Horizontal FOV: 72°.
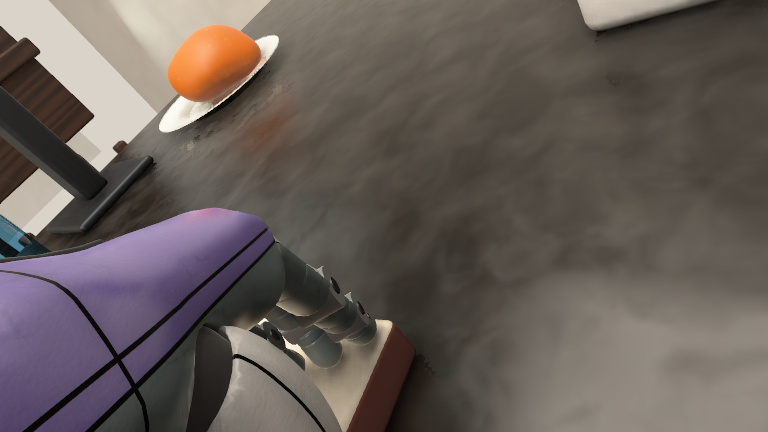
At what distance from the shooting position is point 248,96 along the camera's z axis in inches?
26.56

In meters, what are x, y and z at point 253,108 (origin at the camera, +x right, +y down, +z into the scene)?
(-0.155, -0.128, 0.626)

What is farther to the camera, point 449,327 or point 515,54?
point 515,54

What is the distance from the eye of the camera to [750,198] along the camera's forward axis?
201 mm

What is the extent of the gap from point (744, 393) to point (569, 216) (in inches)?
4.06

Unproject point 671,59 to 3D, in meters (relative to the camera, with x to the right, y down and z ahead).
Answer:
(0.154, -0.084, 0.282)

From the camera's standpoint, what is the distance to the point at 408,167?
1.141 feet

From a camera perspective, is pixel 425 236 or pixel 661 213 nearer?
pixel 661 213

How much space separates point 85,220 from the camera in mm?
631

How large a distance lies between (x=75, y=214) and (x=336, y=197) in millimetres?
470

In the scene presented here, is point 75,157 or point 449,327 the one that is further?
point 75,157

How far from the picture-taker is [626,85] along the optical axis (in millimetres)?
287

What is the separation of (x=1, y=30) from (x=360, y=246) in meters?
1.476

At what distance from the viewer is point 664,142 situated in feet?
0.799

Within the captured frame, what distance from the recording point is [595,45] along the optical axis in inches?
13.00

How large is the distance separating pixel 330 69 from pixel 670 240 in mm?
440

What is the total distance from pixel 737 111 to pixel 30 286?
267mm

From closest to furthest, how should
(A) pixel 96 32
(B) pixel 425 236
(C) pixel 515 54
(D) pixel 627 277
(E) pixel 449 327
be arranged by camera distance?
(D) pixel 627 277, (E) pixel 449 327, (B) pixel 425 236, (C) pixel 515 54, (A) pixel 96 32

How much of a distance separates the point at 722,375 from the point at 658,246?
58 mm

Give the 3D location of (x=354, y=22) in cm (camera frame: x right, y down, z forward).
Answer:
(-3.7, -24.0, 65.2)

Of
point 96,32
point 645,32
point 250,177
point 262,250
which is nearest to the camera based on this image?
point 262,250

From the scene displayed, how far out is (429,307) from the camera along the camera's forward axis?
250 millimetres

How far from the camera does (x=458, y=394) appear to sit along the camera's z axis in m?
0.209
